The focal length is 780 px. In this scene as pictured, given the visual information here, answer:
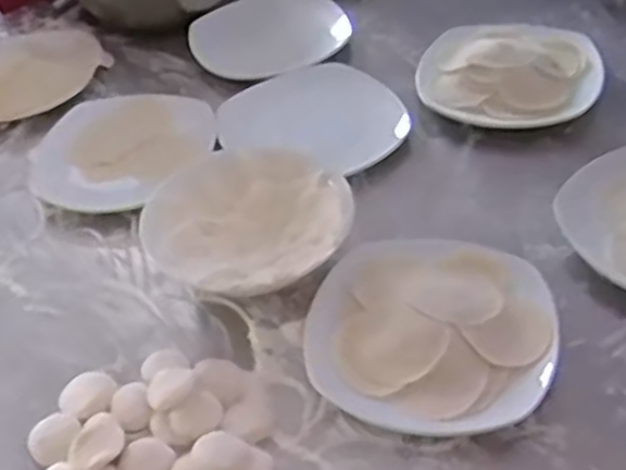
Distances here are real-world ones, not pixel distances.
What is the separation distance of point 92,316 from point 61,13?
1.932 feet

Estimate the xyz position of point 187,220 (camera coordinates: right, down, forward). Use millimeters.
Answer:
(-108, -13, 675)

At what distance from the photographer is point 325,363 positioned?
580 millimetres

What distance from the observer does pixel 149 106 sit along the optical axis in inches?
32.28

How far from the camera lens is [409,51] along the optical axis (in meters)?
0.919

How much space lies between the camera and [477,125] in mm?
797

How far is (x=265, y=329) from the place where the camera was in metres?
0.635

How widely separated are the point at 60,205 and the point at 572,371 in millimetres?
492

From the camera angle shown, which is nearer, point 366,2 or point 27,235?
point 27,235

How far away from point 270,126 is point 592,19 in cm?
43.4

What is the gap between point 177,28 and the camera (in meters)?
1.017

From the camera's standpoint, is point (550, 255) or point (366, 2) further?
point (366, 2)

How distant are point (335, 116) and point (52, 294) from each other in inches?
13.27

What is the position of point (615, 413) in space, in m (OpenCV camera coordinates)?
(0.211, 0.125, 0.551)

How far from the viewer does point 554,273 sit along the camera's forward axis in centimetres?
65.5

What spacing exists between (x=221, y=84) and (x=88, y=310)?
0.343m

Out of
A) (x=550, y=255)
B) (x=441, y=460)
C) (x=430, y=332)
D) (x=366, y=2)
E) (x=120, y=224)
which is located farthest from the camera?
(x=366, y=2)

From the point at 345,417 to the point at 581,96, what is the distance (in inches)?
17.16

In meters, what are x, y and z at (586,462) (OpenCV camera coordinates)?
(0.182, 0.152, 0.526)

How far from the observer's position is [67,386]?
59.7 cm

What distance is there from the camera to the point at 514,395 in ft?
1.814

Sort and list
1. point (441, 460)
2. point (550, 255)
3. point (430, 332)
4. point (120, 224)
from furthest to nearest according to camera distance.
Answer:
1. point (120, 224)
2. point (550, 255)
3. point (430, 332)
4. point (441, 460)

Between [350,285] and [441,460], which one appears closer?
[441,460]
